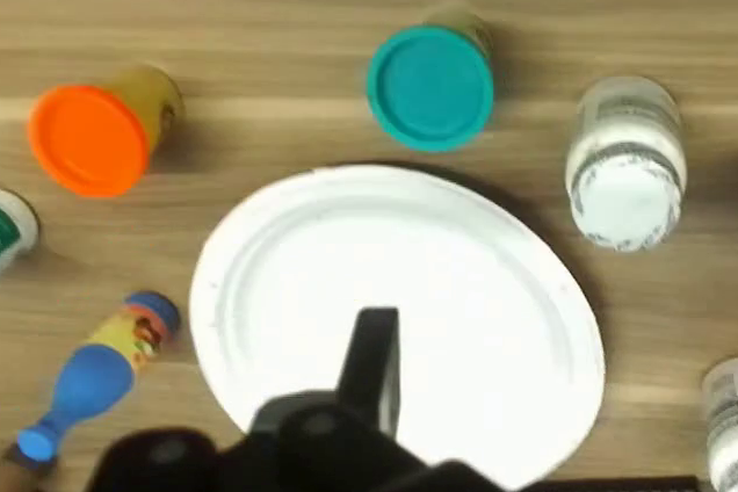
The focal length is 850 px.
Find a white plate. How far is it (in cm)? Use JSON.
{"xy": [354, 237], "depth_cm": 43.0}
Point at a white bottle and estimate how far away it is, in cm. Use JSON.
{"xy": [628, 159], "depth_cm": 29.9}
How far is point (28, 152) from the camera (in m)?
0.439
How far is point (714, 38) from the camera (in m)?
0.356
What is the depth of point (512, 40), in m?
0.370
